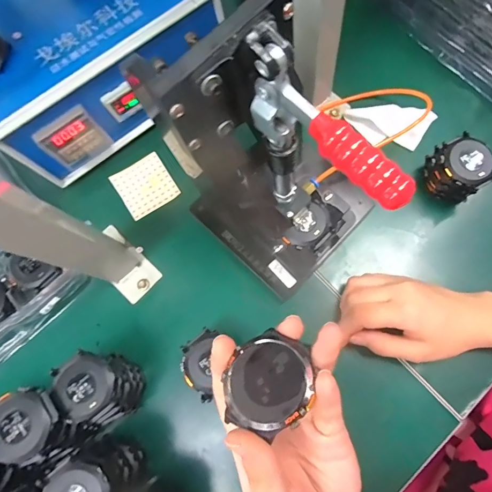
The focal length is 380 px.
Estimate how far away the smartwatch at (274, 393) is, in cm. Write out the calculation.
Edges: (292, 338), (247, 430)
Actual size ≈ 5.4 cm
Size in pixels = √((292 − 247)² + (430 − 338)²) = 102 px
Distance from the camera = focal length × actual size / size in pixels = 380 × 5.4 / 102 = 20.1 cm
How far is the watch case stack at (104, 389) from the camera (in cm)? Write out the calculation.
Edges: (51, 388), (144, 388)
Actual size ≈ 8.0 cm
Size in pixels = 144 − 51 = 93 px
Distance from the camera = focal length × actual size / size in pixels = 380 × 8.0 / 93 = 32.7 cm
